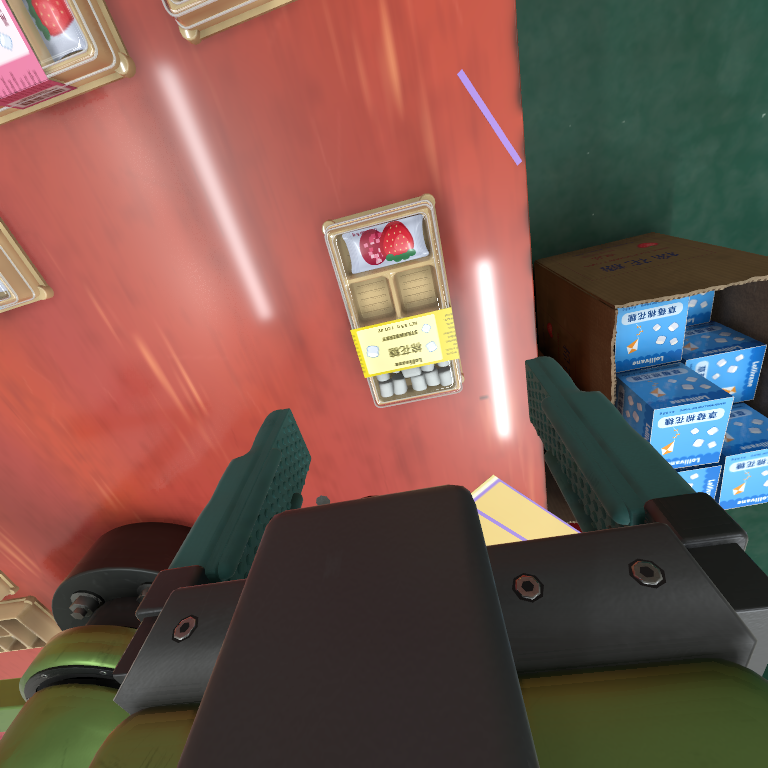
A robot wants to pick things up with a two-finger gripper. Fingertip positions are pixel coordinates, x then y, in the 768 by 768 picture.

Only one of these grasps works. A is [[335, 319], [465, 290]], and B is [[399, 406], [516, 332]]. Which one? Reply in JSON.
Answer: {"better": "A", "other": "off_balance"}

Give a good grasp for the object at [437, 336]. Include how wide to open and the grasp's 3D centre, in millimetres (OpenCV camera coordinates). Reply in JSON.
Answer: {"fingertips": [[335, 323], [466, 293]], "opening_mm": 81, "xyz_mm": [10, -45, 228]}

